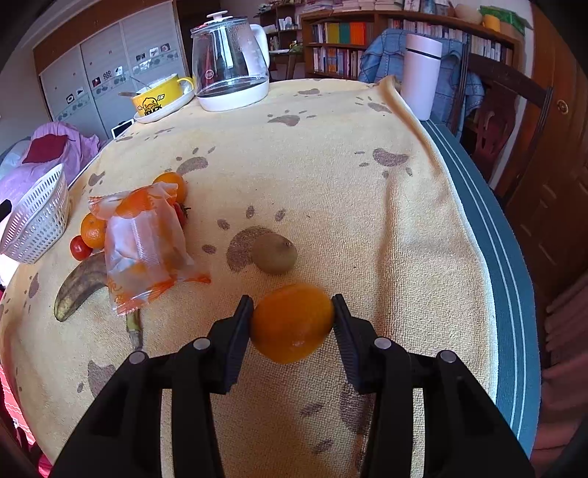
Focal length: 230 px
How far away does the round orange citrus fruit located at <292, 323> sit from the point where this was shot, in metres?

0.10 metres or so.

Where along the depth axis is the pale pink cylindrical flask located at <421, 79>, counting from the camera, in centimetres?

Its depth is about 26 centimetres.

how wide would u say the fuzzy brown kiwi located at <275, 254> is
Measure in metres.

0.03 metres wide.

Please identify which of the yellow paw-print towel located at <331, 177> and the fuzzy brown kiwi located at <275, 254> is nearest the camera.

Looks like the fuzzy brown kiwi.

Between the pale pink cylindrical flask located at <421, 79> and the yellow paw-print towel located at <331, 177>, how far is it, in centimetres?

That's roughly 28 centimetres.

